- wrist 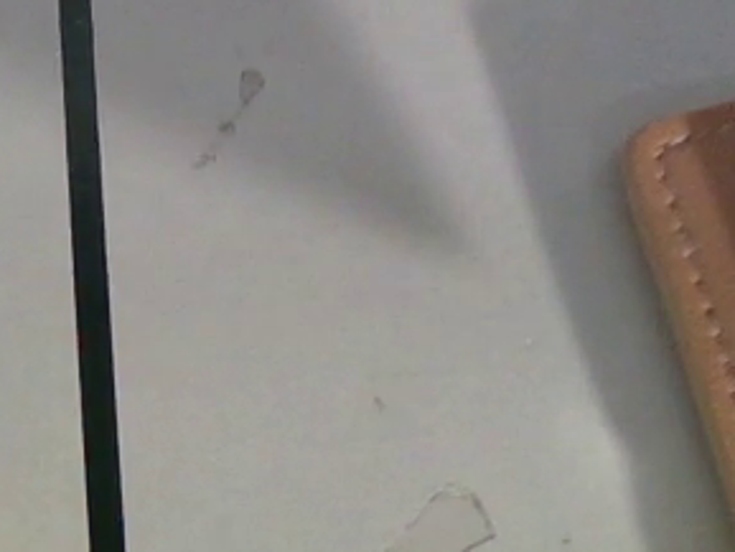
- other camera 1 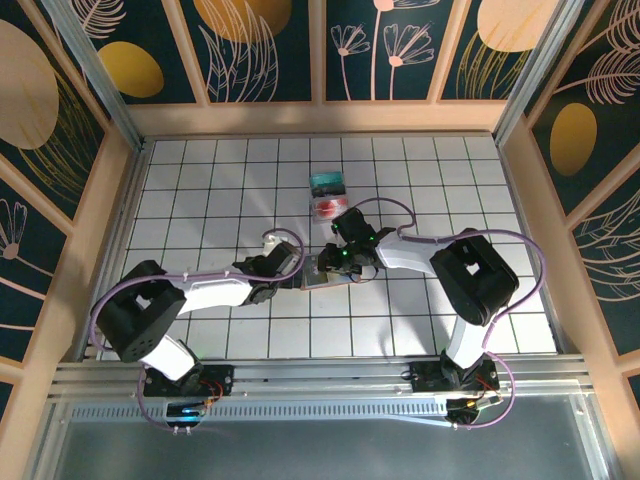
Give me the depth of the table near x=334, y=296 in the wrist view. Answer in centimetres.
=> 11.5
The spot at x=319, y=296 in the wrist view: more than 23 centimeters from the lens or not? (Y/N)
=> N
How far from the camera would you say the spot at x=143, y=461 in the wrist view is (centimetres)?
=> 11.2
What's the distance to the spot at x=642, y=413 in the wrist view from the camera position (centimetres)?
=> 11.7
